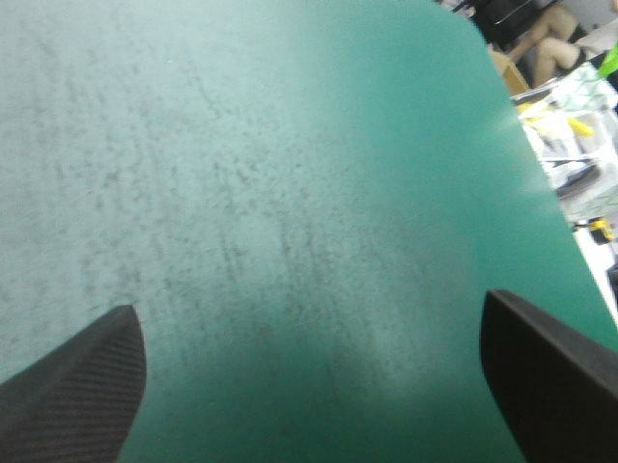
Depth estimate for the surface at (531, 201), please.

Approximately 27.9 in.

For this image, determine the depth of the surface at (180, 193).

Approximately 11.7 in.

Farther one, the surface at (290, 221) or the surface at (88, 230)?

My answer is the surface at (290, 221).

Work out how far the surface at (222, 427) is from the camera's viewpoint.

Approximately 10.0 in.

